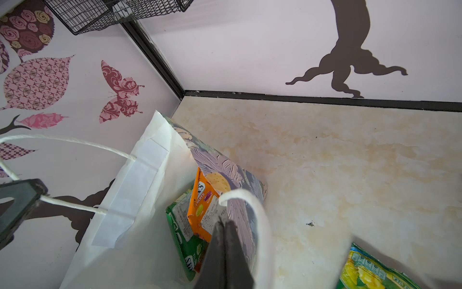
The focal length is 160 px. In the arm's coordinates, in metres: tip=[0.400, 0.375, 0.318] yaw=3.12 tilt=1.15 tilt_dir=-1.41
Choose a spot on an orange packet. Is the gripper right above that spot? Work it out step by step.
Orange packet: pixel (204, 212)
Going straight down, the gripper lands at: (280, 256)
Gap right in the image: about -0.086 m
Gap up in the image: about 0.047 m
Image right, in the arm's axes = (cos(yaw), sin(yaw)) = (cos(3.12), sin(3.12)) = (-1.000, 0.022)
Image up, in the arm's axes = (-sin(yaw), cos(yaw)) = (-0.022, -1.000)
Move = gap right * image right + gap up * image up = -0.086 * (-1.000, 0.022) + 0.047 * (-0.022, -1.000) = (0.085, -0.049) m
New position = tip + move = (0.400, 0.375) + (0.085, -0.049) = (0.485, 0.326) m
Length of the move = sqrt(0.085^2 + (-0.049)^2) = 0.098 m
Lined up (within 0.02 m)? 0.098 >= 0.02, so no
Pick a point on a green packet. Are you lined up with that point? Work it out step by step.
Green packet: pixel (364, 273)
Going straight down, the gripper lands at: (280, 256)
Gap right in the image: about 0.126 m
Gap up in the image: about -0.024 m
Image right, in the arm's axes = (cos(yaw), sin(yaw)) = (cos(3.12), sin(3.12)) = (-1.000, 0.022)
Image up, in the arm's axes = (-sin(yaw), cos(yaw)) = (-0.022, -1.000)
Move = gap right * image right + gap up * image up = 0.126 * (-1.000, 0.022) + (-0.024) * (-0.022, -1.000) = (-0.125, 0.027) m
New position = tip + move = (0.400, 0.375) + (-0.125, 0.027) = (0.275, 0.402) m
Length of the move = sqrt((-0.125)^2 + 0.027^2) = 0.128 m
Lined up (within 0.02 m)? 0.128 >= 0.02, so no
